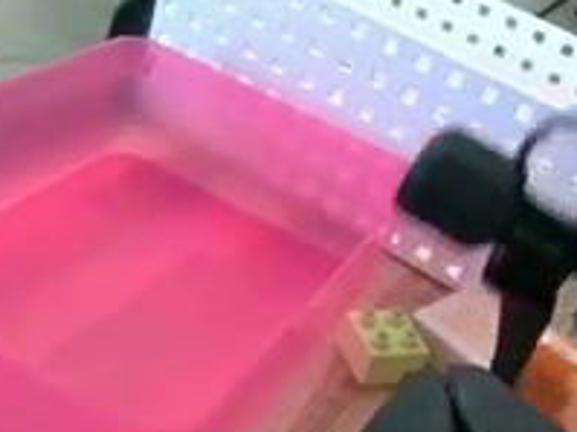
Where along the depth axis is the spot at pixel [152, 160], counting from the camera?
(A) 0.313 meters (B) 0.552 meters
(B) 0.552 meters
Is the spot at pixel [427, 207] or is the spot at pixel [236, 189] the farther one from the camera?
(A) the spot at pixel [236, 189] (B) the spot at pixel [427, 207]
(A) the spot at pixel [236, 189]
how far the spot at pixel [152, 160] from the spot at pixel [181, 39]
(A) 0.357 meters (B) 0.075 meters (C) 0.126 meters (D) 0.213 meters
(B) 0.075 meters
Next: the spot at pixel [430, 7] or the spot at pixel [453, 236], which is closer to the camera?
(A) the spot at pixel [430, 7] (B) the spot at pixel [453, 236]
(B) the spot at pixel [453, 236]
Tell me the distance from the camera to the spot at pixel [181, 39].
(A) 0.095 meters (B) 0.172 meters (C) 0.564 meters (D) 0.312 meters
(C) 0.564 meters
